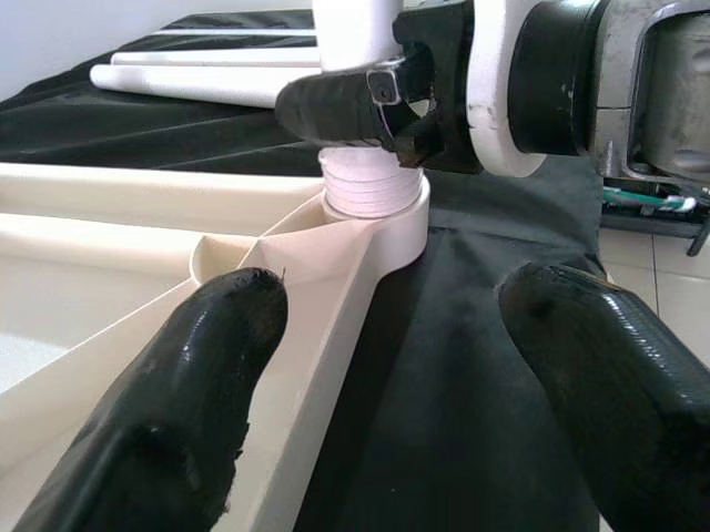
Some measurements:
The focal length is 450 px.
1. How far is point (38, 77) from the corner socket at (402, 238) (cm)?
60
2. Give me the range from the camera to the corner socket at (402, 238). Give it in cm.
24
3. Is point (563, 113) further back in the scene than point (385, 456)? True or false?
false
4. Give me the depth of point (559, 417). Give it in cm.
8
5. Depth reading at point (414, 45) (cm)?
15
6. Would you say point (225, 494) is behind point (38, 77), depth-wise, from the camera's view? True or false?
false
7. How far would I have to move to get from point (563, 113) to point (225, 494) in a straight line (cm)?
13
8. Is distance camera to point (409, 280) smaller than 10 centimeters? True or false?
false
